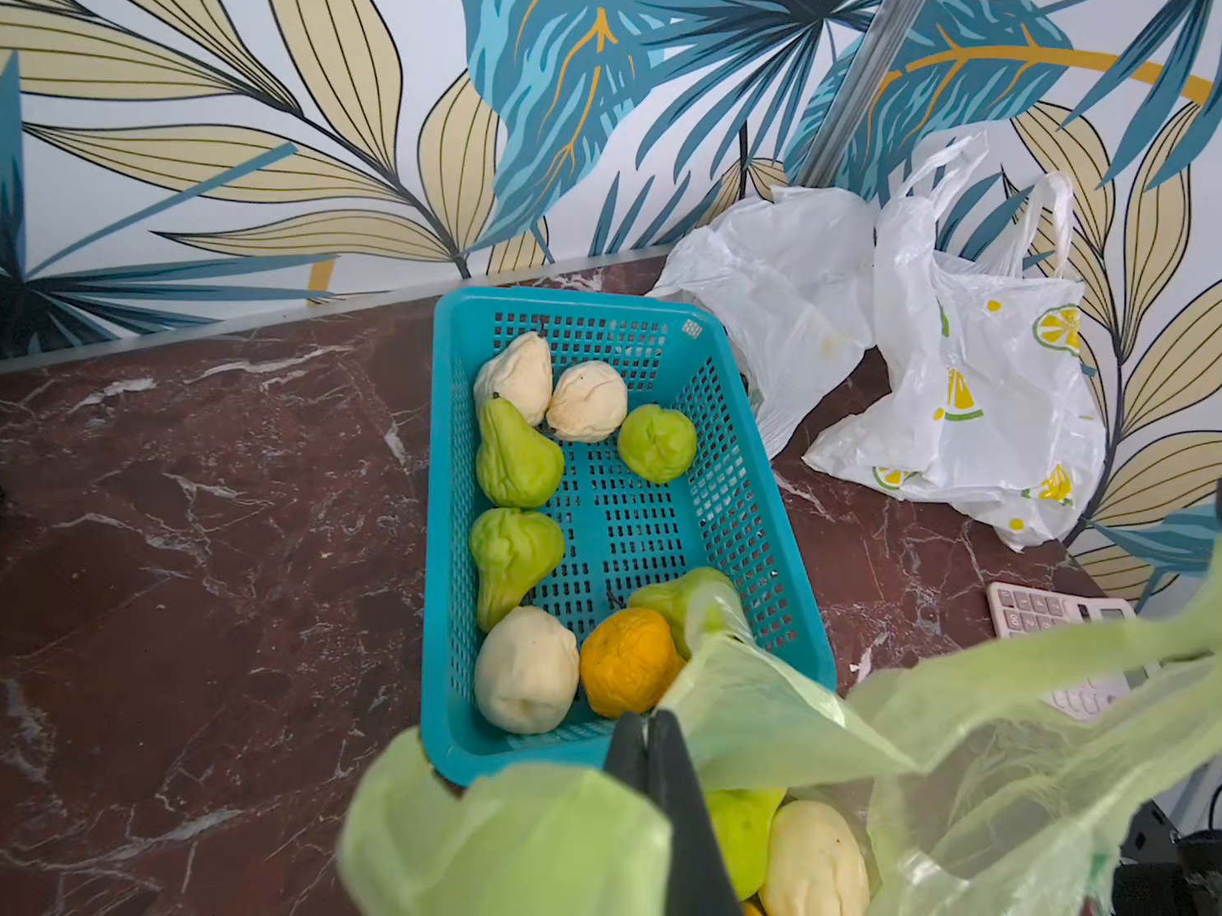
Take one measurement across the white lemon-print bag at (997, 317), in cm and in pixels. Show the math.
Real span ≈ 36.8 cm
Edges: (941, 500), (1041, 178)
Span in pixels = √((1041 − 941)² + (500 − 178)²) = 337 px
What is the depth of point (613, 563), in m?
0.489
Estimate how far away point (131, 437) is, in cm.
43.9
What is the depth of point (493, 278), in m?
0.676
